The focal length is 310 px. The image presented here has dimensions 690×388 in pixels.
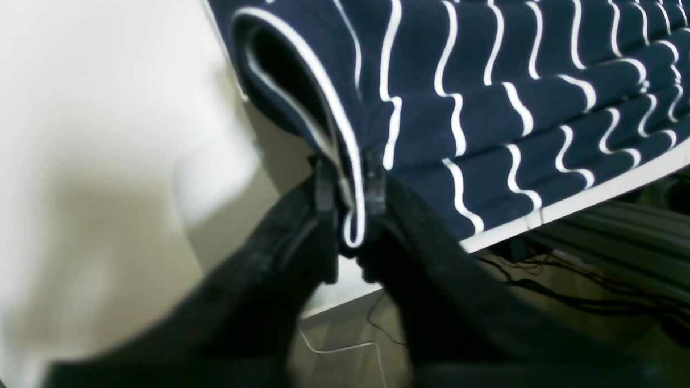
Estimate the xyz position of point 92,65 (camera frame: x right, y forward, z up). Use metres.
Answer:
(-0.110, 0.136, 0.056)

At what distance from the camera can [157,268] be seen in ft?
0.511

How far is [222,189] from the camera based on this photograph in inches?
6.05

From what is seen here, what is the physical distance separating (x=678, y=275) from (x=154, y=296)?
415 mm

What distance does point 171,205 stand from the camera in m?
0.151

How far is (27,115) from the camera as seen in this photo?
0.443 ft

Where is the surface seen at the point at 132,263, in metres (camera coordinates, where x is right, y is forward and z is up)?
(-0.104, 0.154, -0.034)

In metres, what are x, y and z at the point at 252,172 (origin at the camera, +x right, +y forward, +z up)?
(-0.046, 0.154, 0.011)

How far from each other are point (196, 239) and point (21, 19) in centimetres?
11.6

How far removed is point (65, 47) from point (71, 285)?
0.358ft

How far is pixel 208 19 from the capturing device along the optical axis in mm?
140

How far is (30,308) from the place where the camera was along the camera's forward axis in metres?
0.150

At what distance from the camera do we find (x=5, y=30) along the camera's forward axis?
0.128 metres

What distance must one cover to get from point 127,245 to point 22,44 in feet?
0.313

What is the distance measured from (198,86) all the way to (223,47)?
21 millimetres

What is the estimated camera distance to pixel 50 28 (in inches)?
5.16

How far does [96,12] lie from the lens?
5.22 inches

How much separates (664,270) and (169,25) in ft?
1.406
